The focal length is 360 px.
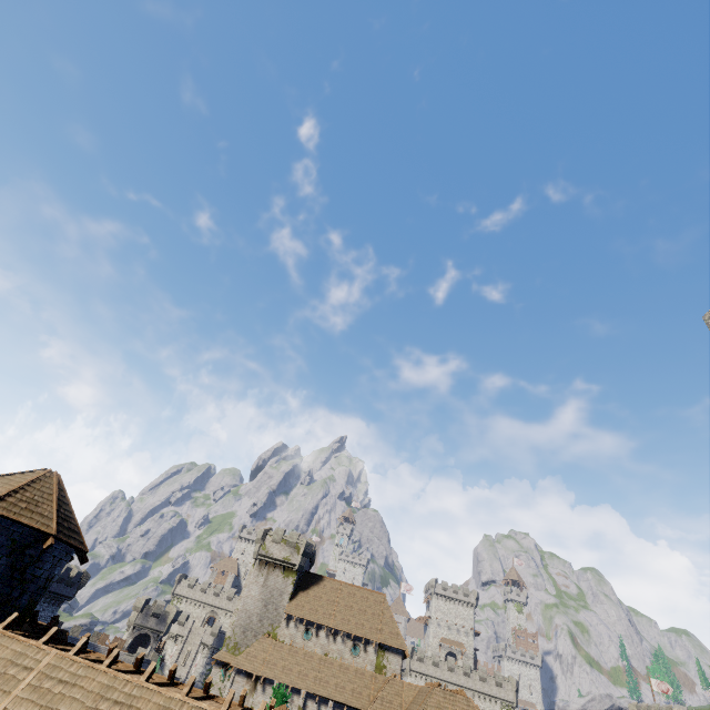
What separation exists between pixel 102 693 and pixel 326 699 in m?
38.1

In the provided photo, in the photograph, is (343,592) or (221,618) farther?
(221,618)

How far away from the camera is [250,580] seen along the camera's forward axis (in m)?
46.7

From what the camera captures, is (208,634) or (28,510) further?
(208,634)

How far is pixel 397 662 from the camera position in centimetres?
4156

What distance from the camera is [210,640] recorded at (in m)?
66.8

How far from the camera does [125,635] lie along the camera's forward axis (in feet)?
183

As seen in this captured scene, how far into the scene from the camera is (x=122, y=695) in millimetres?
10078

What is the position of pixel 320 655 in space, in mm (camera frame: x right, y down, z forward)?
(-4005, 34394, 40688)

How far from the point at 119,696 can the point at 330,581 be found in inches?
1767

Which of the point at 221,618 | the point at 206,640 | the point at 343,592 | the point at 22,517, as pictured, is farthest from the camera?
the point at 221,618

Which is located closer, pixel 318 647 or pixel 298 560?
pixel 318 647

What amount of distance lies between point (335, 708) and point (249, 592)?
1588 cm

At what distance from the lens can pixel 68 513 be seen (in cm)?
1519

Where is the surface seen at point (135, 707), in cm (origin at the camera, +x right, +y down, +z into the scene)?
(-609, 980, 988)

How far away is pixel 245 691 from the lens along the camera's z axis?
12078 mm

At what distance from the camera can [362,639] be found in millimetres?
42906

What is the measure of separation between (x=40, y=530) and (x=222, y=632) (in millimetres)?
73611

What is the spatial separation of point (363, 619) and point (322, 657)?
21.3 ft

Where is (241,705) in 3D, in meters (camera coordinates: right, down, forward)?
(-3.81, 11.72, 11.88)

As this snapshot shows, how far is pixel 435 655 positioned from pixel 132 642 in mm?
54916

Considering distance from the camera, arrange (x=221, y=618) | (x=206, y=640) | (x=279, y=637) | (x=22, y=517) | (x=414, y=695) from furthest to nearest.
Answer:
(x=221, y=618) → (x=206, y=640) → (x=279, y=637) → (x=414, y=695) → (x=22, y=517)

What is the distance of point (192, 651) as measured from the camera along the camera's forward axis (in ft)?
216
